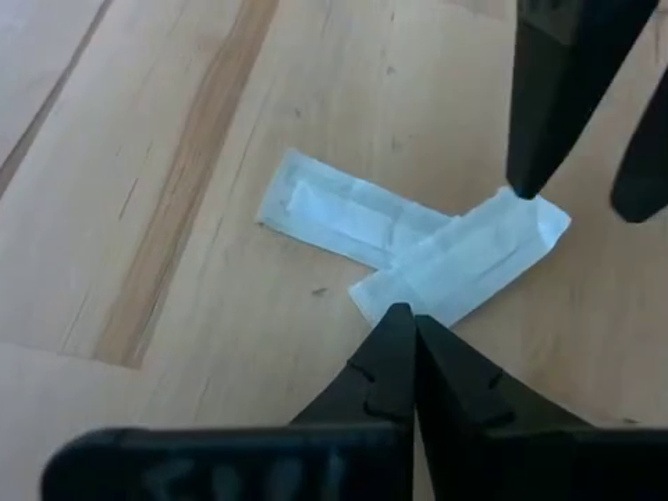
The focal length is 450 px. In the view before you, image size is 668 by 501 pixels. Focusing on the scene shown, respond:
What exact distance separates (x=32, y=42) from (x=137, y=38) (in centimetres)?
2.5

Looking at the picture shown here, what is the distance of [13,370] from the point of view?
0.098 m

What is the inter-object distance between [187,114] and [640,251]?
130mm

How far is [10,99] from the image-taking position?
0.118 metres

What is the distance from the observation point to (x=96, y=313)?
4.04 inches

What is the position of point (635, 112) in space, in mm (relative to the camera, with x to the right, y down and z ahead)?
(97, -45, 136)

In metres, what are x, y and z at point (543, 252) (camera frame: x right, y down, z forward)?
(0.056, 0.001, 0.116)

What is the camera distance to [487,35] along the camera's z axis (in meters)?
0.140

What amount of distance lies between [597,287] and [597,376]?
0.077ft

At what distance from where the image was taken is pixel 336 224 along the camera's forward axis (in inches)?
4.50

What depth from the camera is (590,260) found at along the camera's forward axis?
0.385 feet

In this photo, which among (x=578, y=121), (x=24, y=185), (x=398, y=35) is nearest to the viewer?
(x=578, y=121)

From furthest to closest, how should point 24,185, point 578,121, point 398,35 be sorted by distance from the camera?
point 398,35 → point 24,185 → point 578,121

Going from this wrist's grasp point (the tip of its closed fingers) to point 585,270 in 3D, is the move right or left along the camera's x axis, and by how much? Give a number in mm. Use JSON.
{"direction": "right", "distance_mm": 48}

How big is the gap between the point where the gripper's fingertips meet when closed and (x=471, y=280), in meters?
0.020

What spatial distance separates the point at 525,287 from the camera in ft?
0.371

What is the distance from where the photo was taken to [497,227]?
0.117 m

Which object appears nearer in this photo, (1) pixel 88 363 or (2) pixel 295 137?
(1) pixel 88 363

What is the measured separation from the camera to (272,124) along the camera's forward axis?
0.401ft

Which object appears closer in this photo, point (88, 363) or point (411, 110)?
point (88, 363)

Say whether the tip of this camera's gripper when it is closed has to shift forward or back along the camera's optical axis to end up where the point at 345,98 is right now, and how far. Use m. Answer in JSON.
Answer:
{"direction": "forward", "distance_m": 0.019}

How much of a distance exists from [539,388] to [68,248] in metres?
0.115

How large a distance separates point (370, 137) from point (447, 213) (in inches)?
1.17

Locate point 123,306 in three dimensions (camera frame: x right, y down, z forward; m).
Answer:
(-0.046, 0.013, 0.104)

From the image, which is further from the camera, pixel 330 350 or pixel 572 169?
pixel 572 169

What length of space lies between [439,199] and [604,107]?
0.222 feet

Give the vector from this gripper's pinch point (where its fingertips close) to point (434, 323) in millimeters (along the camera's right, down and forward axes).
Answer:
(3, -4, -10)
